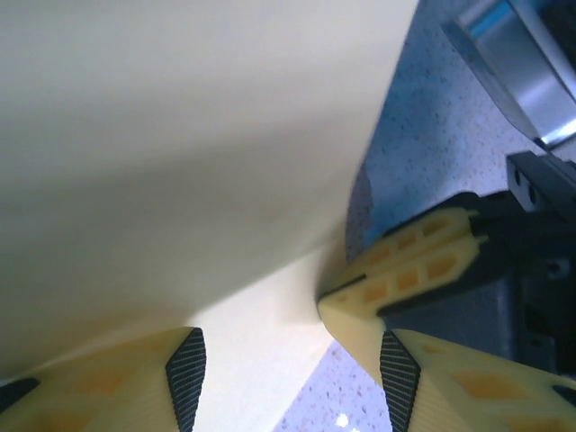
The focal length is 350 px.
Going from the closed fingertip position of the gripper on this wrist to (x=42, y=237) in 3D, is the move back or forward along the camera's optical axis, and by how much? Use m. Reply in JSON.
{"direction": "back", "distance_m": 0.018}

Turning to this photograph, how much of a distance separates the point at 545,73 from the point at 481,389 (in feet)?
0.216

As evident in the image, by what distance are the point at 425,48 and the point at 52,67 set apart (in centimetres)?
14.1

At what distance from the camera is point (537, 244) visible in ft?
0.285

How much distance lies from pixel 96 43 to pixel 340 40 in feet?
0.254

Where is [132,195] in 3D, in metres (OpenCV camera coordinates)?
(-0.038, -0.005, 0.085)

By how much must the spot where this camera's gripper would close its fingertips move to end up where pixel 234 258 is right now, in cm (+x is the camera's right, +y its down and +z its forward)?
(-1.8, -2.1, 1.5)

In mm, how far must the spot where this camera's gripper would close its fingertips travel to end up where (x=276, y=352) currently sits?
40

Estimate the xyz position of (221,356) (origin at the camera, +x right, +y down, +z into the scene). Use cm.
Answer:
(-2.1, 4.6, 11.3)

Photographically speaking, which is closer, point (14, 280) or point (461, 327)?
point (14, 280)

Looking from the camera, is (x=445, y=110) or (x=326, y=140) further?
(x=445, y=110)

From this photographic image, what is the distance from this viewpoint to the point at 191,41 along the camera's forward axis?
0.285ft

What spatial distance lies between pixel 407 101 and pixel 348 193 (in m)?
0.051

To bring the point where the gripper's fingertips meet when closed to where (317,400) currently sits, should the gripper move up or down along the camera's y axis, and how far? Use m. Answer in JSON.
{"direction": "down", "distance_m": 0.046}

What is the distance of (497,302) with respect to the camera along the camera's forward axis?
0.088 metres

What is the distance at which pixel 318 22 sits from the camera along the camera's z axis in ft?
0.365

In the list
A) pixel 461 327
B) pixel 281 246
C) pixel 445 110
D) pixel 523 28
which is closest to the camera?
pixel 523 28

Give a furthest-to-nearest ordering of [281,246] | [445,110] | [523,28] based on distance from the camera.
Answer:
[445,110] → [281,246] → [523,28]

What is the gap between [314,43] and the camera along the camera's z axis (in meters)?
0.112

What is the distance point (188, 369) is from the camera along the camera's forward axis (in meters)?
0.084

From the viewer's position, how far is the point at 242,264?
11.1 cm

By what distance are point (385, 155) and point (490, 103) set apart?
104mm

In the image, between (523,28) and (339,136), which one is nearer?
(523,28)

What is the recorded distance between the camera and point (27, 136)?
0.070 m

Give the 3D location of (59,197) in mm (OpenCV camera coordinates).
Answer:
(-50, -4, 75)

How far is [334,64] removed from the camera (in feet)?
0.390

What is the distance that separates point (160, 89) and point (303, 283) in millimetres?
82
